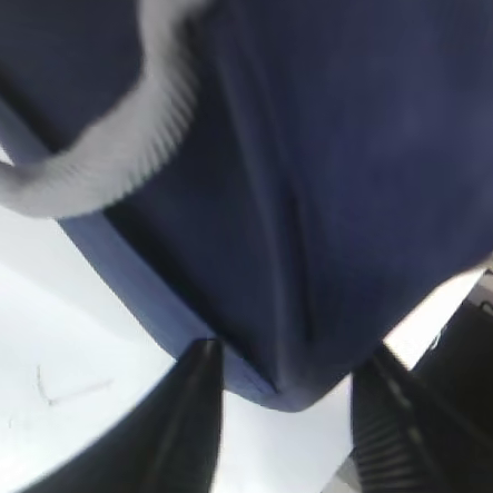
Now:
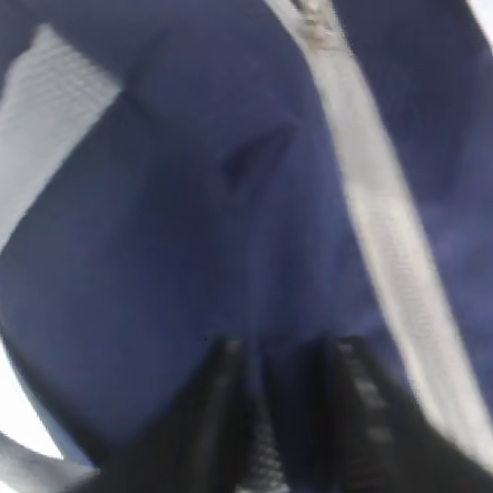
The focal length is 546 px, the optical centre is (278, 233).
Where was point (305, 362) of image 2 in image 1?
moved
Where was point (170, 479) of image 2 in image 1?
on the gripper
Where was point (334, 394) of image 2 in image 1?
on the gripper
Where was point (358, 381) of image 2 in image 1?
on the gripper
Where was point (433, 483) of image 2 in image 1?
on the gripper
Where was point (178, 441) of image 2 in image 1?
on the gripper
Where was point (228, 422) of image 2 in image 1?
on the gripper
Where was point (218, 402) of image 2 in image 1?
on the gripper
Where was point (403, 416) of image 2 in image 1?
on the gripper
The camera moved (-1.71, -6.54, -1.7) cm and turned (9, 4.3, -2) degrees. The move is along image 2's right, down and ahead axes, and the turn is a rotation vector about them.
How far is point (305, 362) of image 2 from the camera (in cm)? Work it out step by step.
In image 1: it moved, so can't triangulate
Depth by eye: about 12.3 cm
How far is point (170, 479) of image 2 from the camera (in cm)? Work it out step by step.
In image 1: it moves with the camera, so can't triangulate
Depth by eye: about 6.9 cm
